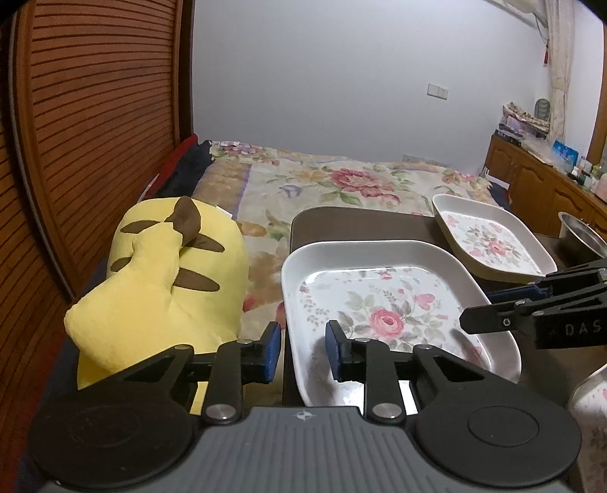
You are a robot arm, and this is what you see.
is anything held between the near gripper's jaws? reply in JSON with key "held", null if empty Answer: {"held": null}
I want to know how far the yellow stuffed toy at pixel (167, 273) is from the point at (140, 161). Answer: 60.7 cm
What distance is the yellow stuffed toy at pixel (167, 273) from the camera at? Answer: 27.3 cm
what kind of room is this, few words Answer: a bedroom
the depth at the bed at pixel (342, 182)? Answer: 100.7 cm
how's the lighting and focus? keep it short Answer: evenly lit, mostly sharp
